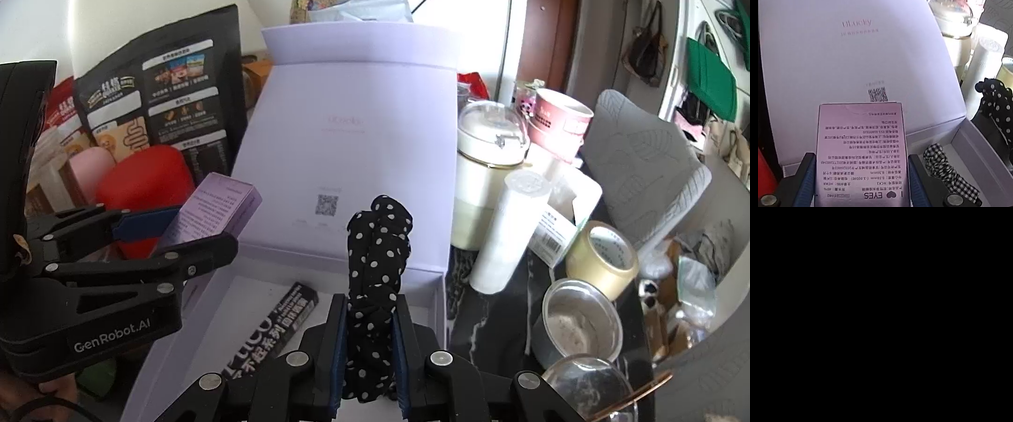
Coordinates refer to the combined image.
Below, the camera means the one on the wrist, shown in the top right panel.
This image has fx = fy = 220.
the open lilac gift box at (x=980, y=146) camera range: 0.240 m
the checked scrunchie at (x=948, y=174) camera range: 0.229 m
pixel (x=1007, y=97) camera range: 0.140 m
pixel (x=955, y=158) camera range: 0.273 m
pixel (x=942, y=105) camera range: 0.245 m
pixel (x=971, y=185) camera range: 0.222 m
